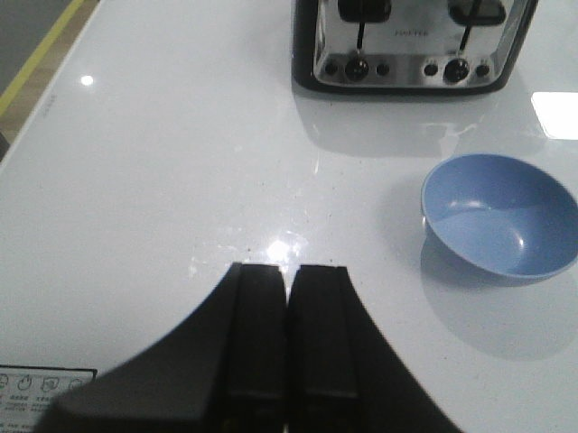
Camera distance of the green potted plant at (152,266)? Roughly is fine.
I don't see a green potted plant.
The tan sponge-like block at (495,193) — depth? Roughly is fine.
This photo doesn't show any tan sponge-like block.
Estimate depth: the spot at pixel (362,83). Roughly is fine.
~533 mm
Is a blue bowl in the frame?
Yes
